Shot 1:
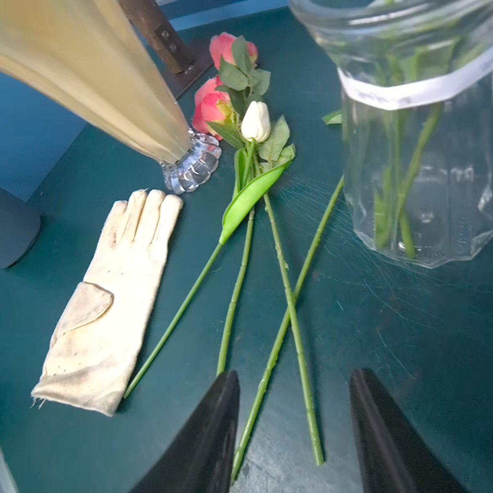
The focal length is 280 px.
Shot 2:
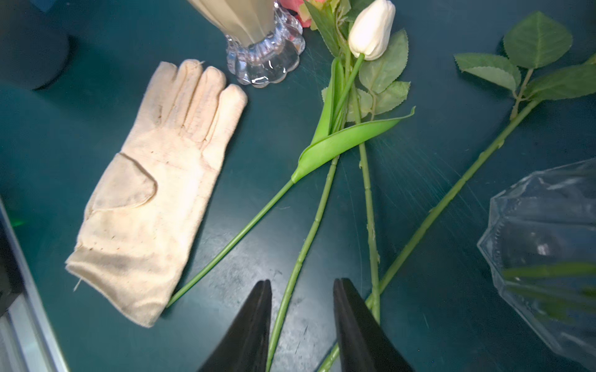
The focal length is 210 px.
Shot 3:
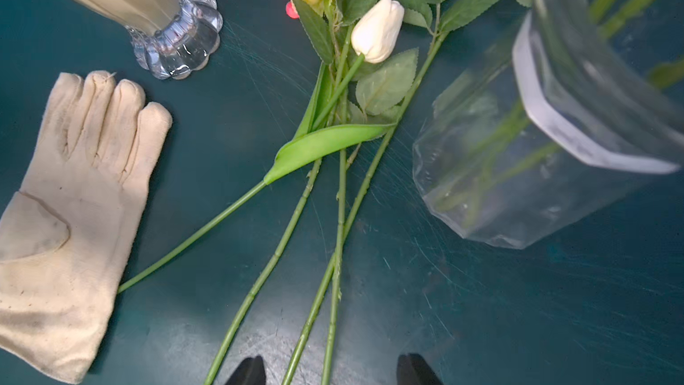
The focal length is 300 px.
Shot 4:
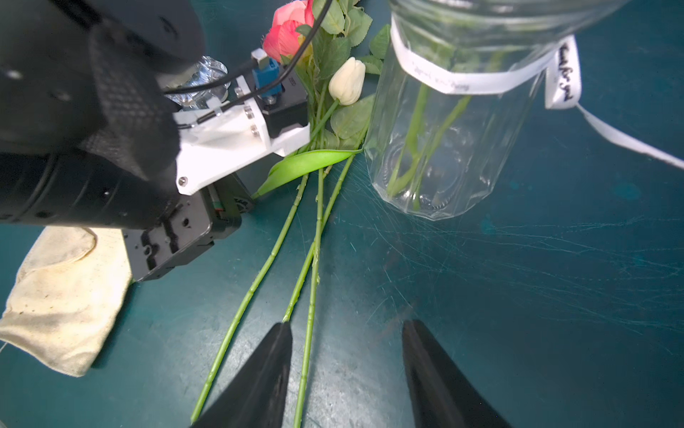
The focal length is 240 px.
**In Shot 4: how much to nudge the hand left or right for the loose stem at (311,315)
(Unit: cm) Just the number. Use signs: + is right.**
-2.9

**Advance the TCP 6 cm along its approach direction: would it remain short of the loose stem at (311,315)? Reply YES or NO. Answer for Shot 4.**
YES

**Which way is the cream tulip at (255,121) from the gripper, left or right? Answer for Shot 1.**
left

